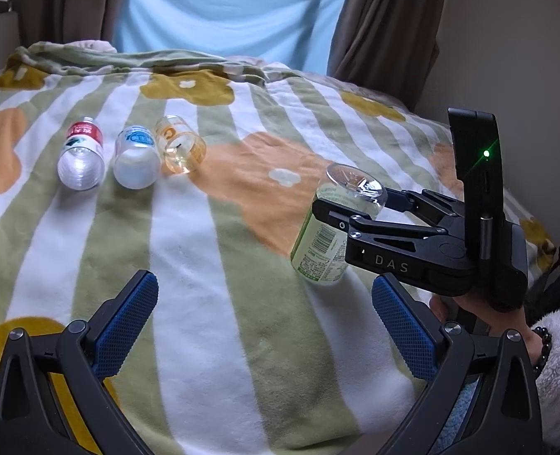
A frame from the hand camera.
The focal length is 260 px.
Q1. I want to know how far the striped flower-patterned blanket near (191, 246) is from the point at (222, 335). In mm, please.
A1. Looks like 93 millimeters.

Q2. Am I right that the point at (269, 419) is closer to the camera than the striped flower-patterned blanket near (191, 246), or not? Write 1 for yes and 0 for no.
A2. 1

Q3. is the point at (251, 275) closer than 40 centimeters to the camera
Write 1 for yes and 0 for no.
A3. 1

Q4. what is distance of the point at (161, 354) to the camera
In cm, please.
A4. The camera is 16.0 centimeters from the point at (161, 354).

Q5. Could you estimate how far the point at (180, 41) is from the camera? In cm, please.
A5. The camera is 81.6 centimeters from the point at (180, 41).

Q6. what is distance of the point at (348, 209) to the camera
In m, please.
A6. I'd estimate 0.186 meters.

